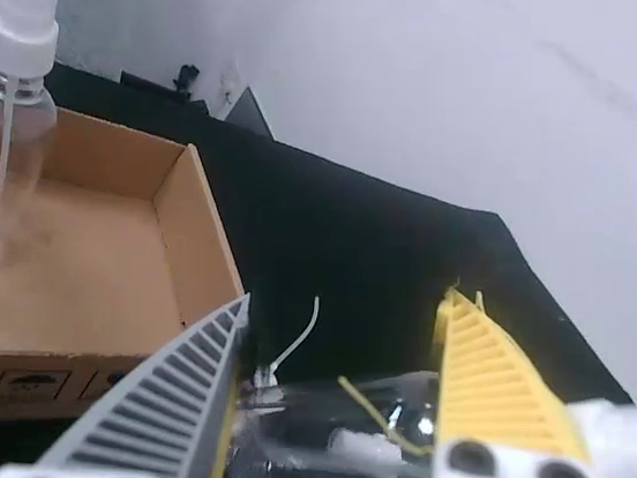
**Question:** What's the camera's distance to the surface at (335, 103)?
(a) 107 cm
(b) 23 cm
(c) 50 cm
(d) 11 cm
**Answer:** (a) 107 cm

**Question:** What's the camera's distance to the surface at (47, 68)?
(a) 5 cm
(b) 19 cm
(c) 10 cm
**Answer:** (b) 19 cm

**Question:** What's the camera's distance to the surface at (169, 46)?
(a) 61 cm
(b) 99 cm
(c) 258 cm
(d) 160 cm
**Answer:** (d) 160 cm

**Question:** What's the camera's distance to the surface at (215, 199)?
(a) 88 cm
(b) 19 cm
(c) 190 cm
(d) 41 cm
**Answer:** (d) 41 cm

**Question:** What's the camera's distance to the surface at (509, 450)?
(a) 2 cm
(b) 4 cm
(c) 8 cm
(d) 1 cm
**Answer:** (c) 8 cm

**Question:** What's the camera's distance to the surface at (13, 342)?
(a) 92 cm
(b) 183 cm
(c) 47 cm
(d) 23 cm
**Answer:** (d) 23 cm

